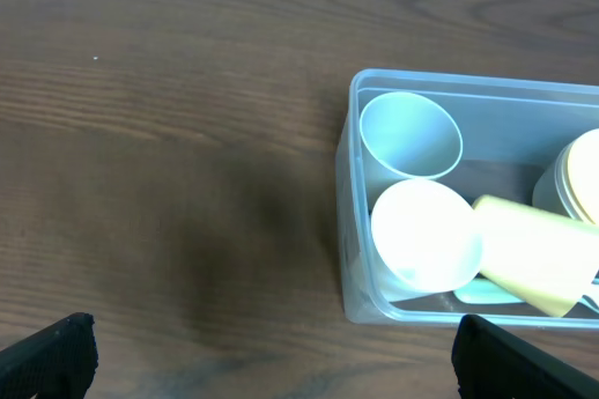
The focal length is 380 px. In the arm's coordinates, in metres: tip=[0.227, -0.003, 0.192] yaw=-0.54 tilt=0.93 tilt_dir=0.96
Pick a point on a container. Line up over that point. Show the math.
Container: pixel (519, 116)
Going straight down, the gripper lands at: (243, 371)
Gap right in the image: about 0.235 m
Gap up in the image: about 0.206 m
Image right, in the arm's axes = (cos(yaw), sin(yaw)) = (cos(-0.54), sin(-0.54)) = (0.858, -0.514)
Image up, in the arm's axes = (-sin(yaw), cos(yaw)) = (0.514, 0.858)
Move = gap right * image right + gap up * image up = 0.235 * (0.858, -0.514) + 0.206 * (0.514, 0.858) = (0.308, 0.056) m
New position = tip + move = (0.227, -0.003) + (0.308, 0.056) = (0.535, 0.053) m
Distance to move = sqrt(0.308^2 + 0.056^2) = 0.313 m
Lined up already (within 0.02 m)? 0.313 >= 0.02, so no
